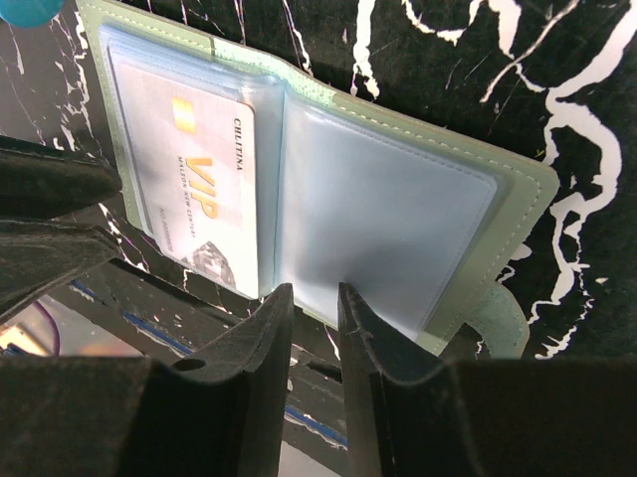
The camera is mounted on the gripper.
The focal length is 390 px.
Because of the pale credit card @ (191, 134), which side of the frame is the risky lane, left or right?
(A) right (B) left
Answer: (B) left
If the robot turned its wrist camera as little as possible so that the pale credit card @ (191, 134) ended up dead centre, would it turn left or right?
(A) left (B) right
Answer: (A) left
